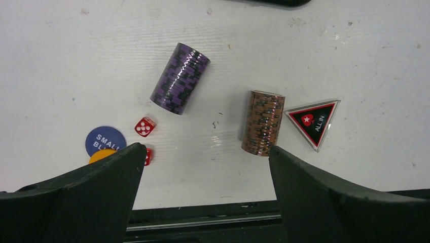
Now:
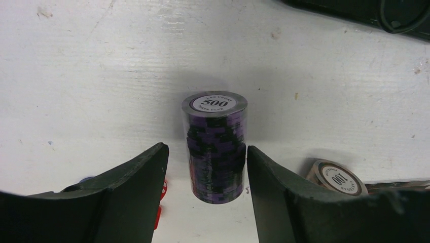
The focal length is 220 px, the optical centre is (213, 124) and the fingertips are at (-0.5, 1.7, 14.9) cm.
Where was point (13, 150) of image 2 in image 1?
[46, 108]
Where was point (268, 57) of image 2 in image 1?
[208, 25]
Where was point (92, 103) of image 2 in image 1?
[106, 64]
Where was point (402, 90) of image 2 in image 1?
[288, 37]
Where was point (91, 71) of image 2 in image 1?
[107, 43]
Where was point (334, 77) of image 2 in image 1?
[247, 33]
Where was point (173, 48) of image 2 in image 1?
[155, 25]
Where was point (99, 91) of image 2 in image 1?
[111, 56]
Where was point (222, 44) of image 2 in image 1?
[182, 20]
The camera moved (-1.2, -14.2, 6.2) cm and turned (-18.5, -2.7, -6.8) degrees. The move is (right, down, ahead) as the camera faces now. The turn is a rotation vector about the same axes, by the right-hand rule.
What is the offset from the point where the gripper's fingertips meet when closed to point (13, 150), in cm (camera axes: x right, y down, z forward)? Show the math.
Same point in image 1: (46, 108)
Lens distortion: small
With the camera's turn undone = (46, 108) rotated by (18.5, 2.7, 6.8) degrees = (55, 13)
Shift in y = 13 - 150 = -137 px
Pixels from centre = 13 - 124 = -111 px
Depth = (focal length * move down - pixels from centre * move ahead) / shift = (220 * (-14.2) - (-111) * 6.2) / (-137) = (-3124 - (-688.2)) / (-137) = -2435.8 / (-137) = 17.8 cm
Right of the camera ≈ -16.5 cm
Down from the camera ≈ 2.1 cm
Offset = (right, down, depth) - fingertips = (-16.5, 2.1, 17.8) - (-0.5, 1.7, 14.9) = (-16.0, 0.4, 2.9) cm
Would the fingertips close on that exact spot? no
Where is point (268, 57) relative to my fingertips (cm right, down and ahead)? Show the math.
Same point in image 1: (208, 25)
Lens distortion: small
With the camera's turn undone = (208, 25) rotated by (18.5, 2.7, 6.8) degrees = (238, -78)
Shift in y = -78 - 57 = -135 px
Pixels from centre = -78 - 124 = -202 px
Depth = (focal length * move down - pixels from centre * move ahead) / shift = (220 * (-14.2) - (-202) * 6.2) / (-135) = (-3124 - (-1252.4)) / (-135) = -1871.6 / (-135) = 13.9 cm
Right of the camera = (x - centre x) * depth / focal length = (268 - 213) * 13.9 / 220 = 3.5 cm
Down from the camera = (y - centre y) * depth / focal length = (57 - 124) * 13.9 / 220 = -4.2 cm
Offset = (right, down, depth) - fingertips = (3.5, -4.2, 13.9) - (-0.5, 1.7, 14.9) = (4.0, -5.9, -1.0) cm
Would the fingertips close on that exact spot? no
